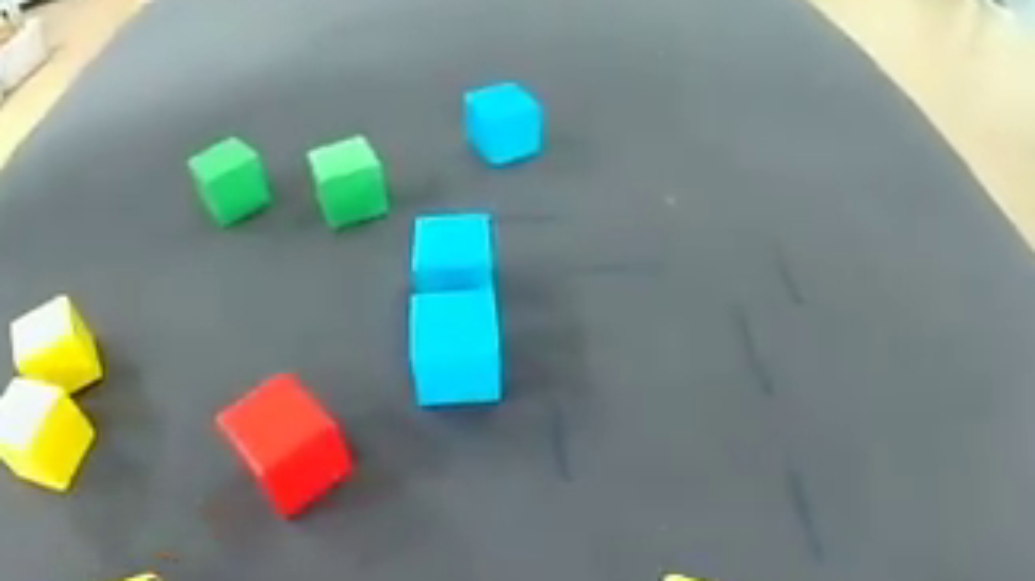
### Turn this picture upside down. Is the blue cube @ [455, 327] then on the left or right of the yellow cube @ [36, 429]?
Left.

### Suppose a person claims the green cube @ [228, 173] is farther from the lens than the yellow cube @ [36, 429]. Is that person wrong or right?
Right.

### Assuming the yellow cube @ [36, 429] and the green cube @ [228, 173] were identical in real size, which would cover more pixels, the green cube @ [228, 173] or the yellow cube @ [36, 429]?
The yellow cube.

### Seen from the camera, does reaching the blue cube @ [455, 327] from its right put the hand between the green cube @ [228, 173] and the blue cube @ [455, 327]?
No.

### With x counting up from the image's left edge, would assigning the green cube @ [228, 173]'s x to the yellow cube @ [36, 429] by mistake give an x that is too small or too large?
Too large.

